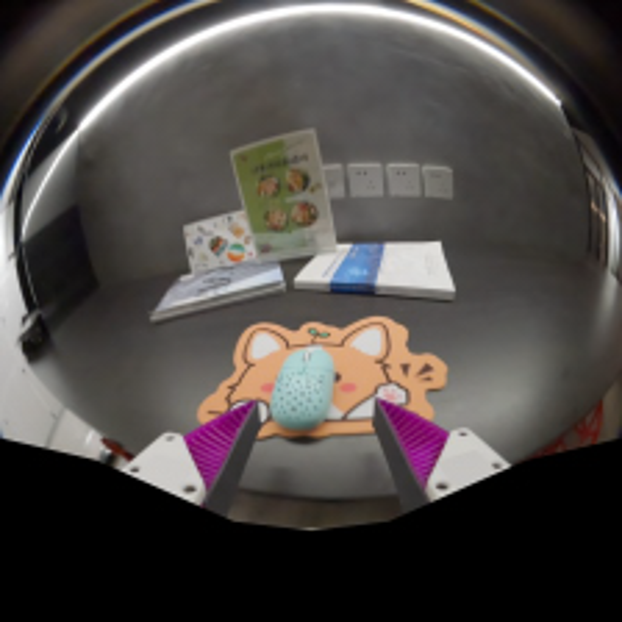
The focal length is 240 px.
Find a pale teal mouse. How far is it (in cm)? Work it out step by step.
Position in the image: (304, 390)
Edges: (275, 382), (332, 394)
Size in the image = sqrt((332 - 275)^2 + (394 - 382)^2) = 58 px
Physical size ≈ 5.6 cm
Depth = focal length * physical size / size in the image = 240 * 5.6 / 58 = 23.2 cm
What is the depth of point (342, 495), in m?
0.152
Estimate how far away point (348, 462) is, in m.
0.179
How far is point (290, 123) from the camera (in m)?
0.494
